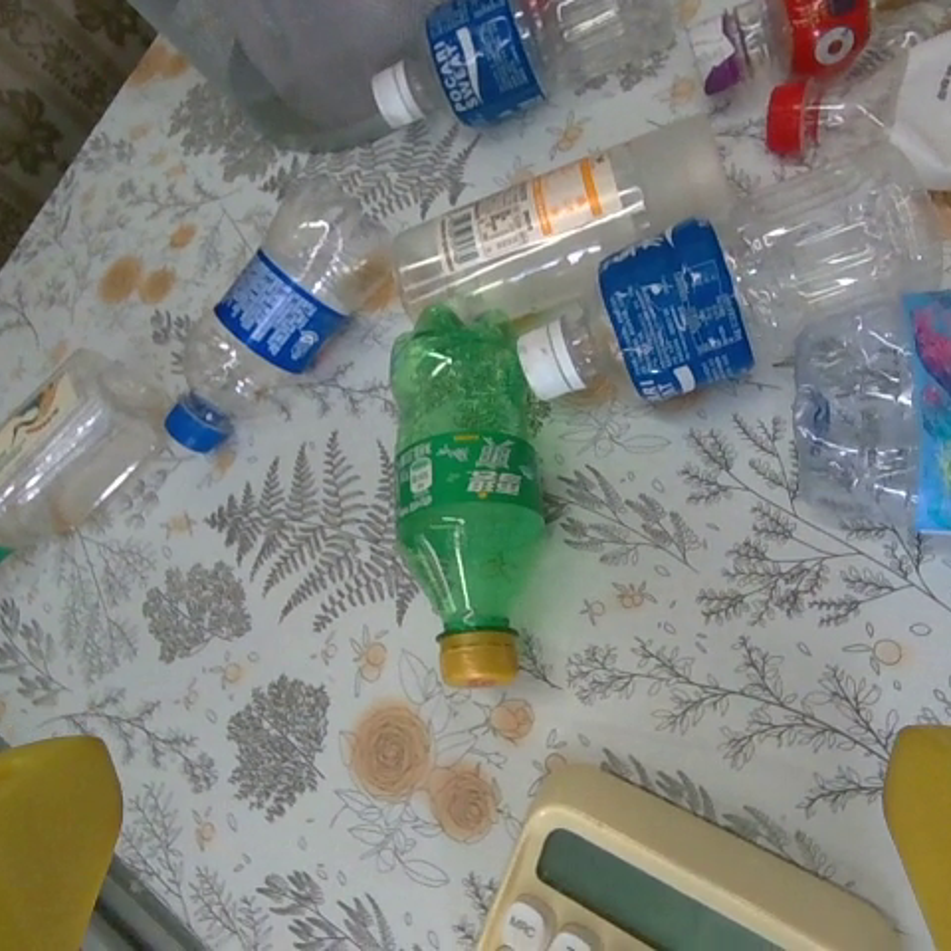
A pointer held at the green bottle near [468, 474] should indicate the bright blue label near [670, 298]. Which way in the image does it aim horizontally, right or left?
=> Right
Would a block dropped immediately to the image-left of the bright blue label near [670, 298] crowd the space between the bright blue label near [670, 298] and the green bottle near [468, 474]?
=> Yes
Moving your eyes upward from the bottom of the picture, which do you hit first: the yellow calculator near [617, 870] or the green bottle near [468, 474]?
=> The yellow calculator
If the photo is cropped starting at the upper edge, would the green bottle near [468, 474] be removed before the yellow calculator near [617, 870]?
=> Yes
